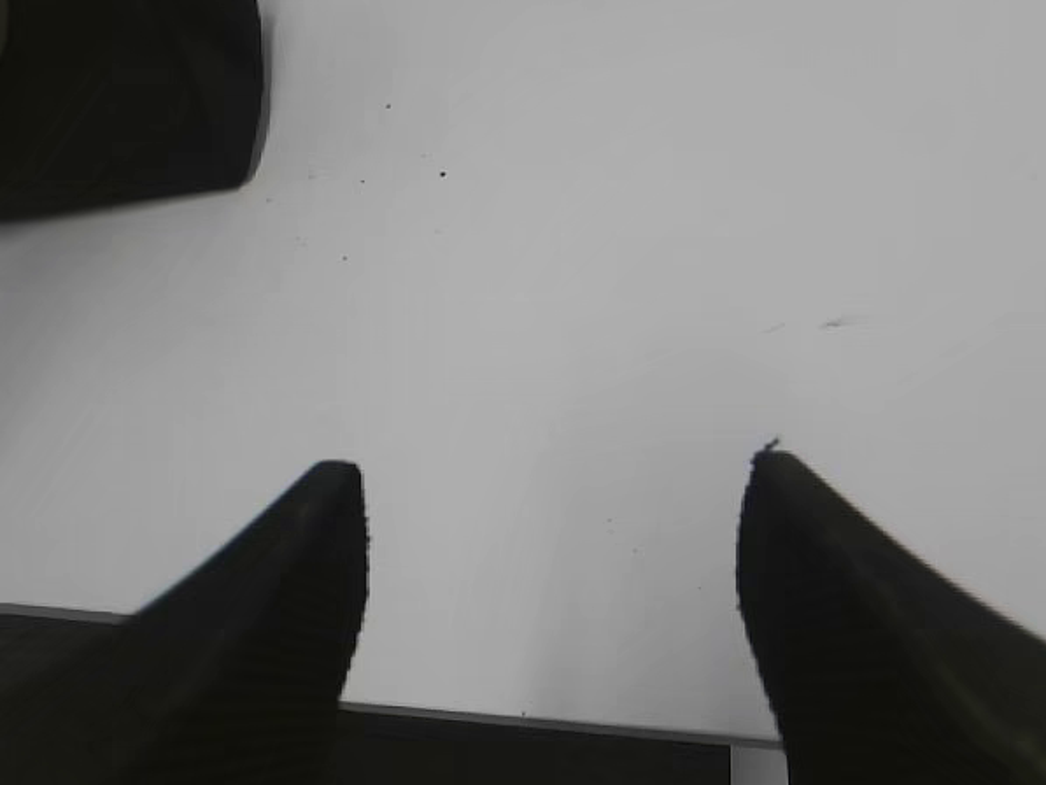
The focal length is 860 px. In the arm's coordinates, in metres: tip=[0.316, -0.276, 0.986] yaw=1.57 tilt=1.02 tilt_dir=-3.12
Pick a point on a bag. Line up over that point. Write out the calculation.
Bag: at (125, 81)
Spot straight below the gripper: (577, 765)
Gap right in the image: about -0.200 m
Gap up in the image: about 0.285 m
Image right, in the arm's axes = (cos(yaw), sin(yaw)) = (cos(1.57), sin(1.57)) = (0.001, 1.000)
Image up, in the arm's axes = (-sin(yaw), cos(yaw)) = (-1.000, 0.001)
Move = gap right * image right + gap up * image up = -0.200 * (0.001, 1.000) + 0.285 * (-1.000, 0.001) = (-0.285, -0.200) m
Target = tip + move = (0.316, -0.276) + (-0.285, -0.200) = (0.031, -0.476) m
Length of the move = sqrt((-0.285)^2 + (-0.200)^2) = 0.348 m
Lined up before moving (within 0.02 m)? 0.348 >= 0.02, so no
